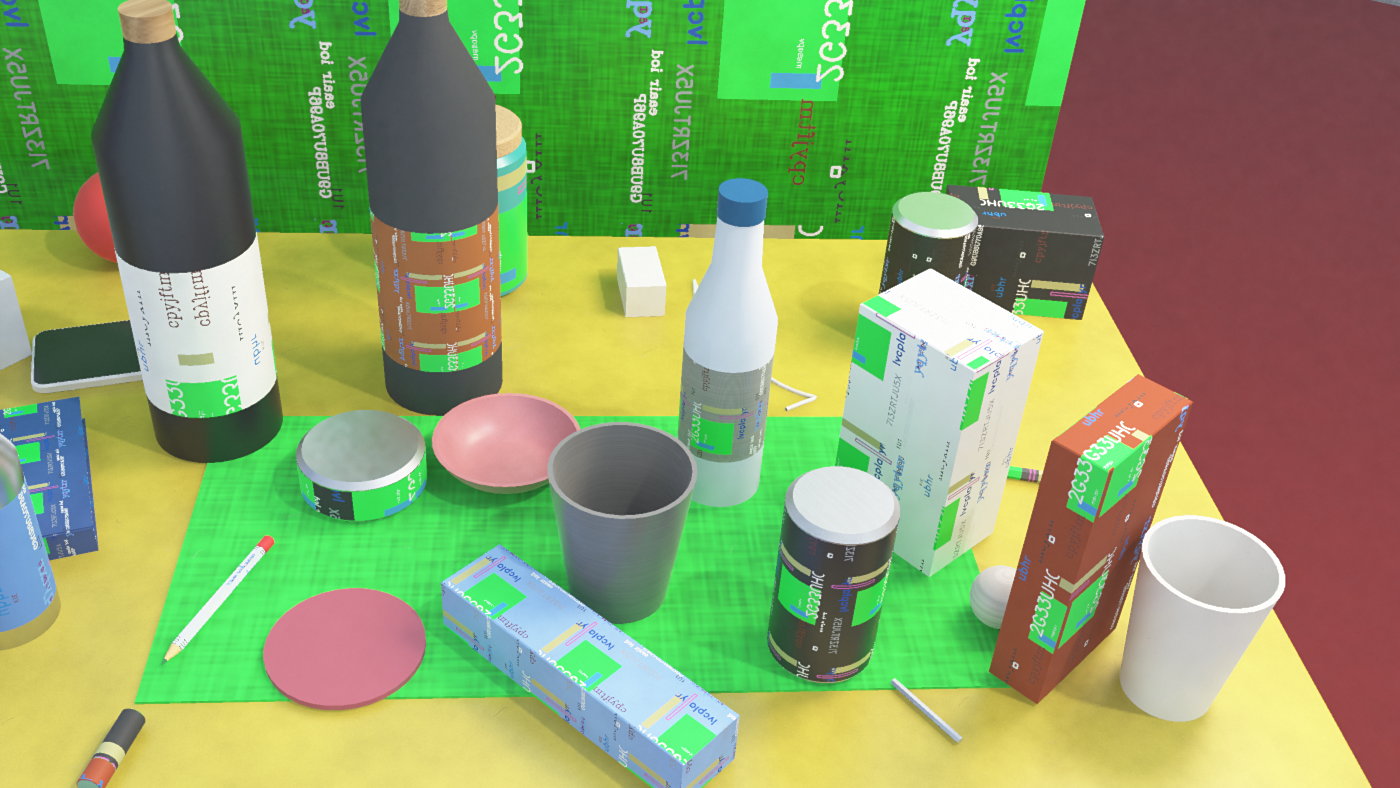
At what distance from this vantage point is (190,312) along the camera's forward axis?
91.0cm

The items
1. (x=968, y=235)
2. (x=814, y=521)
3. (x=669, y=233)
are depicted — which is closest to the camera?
(x=814, y=521)

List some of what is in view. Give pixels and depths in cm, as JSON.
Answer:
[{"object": "box", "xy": [1087, 534], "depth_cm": 77.3}]

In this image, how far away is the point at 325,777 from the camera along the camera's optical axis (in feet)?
2.57

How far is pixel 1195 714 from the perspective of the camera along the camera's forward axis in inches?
33.57

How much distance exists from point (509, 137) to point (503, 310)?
14.5cm

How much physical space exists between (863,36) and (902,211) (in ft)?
0.95

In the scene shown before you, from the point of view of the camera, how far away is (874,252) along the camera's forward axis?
1.27m

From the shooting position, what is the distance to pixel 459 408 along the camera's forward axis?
1008 millimetres

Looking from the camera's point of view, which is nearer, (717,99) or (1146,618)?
(1146,618)

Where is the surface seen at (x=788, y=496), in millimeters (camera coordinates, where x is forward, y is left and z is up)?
(812, -51, -59)

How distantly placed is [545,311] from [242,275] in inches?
11.66

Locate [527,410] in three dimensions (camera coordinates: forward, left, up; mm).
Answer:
(1024, 124, -12)

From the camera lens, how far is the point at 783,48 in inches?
51.35

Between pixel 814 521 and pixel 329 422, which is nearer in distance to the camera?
pixel 814 521

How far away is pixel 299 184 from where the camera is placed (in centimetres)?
134.8

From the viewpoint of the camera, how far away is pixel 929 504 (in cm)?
91.0

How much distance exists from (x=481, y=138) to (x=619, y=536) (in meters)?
0.29
